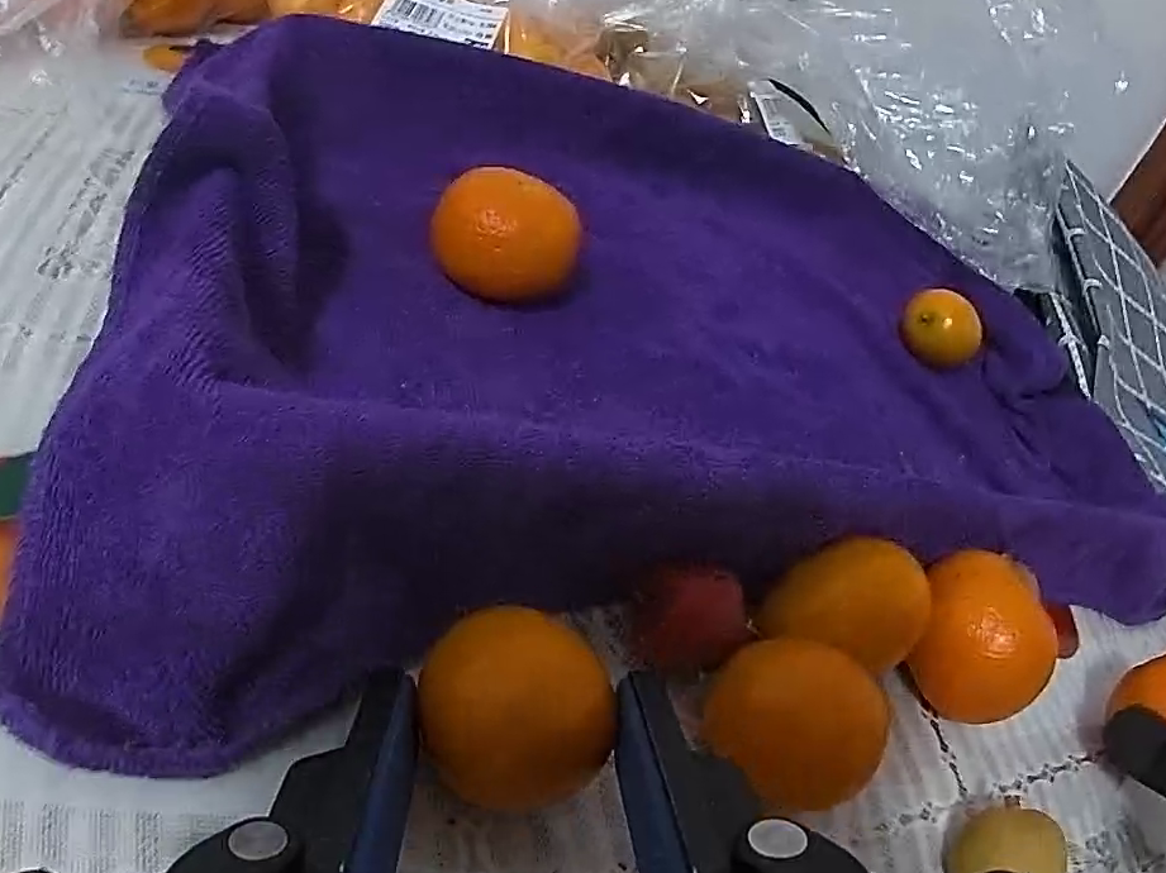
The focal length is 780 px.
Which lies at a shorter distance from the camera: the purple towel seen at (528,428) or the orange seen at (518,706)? The orange
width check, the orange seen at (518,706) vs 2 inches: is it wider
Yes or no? No
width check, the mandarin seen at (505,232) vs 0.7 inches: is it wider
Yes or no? Yes
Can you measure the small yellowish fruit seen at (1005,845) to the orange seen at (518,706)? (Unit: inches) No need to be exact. 4 inches
